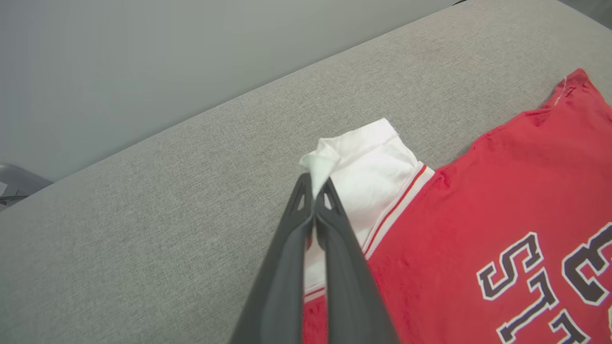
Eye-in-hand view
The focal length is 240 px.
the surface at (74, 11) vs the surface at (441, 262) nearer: The surface at (441, 262).
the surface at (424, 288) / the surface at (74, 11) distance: 502mm.
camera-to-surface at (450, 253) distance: 183mm.
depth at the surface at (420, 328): 161mm.
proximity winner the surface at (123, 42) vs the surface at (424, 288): The surface at (424, 288).
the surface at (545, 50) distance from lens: 310mm.
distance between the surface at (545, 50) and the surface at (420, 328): 409mm.
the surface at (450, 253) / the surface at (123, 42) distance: 494mm.
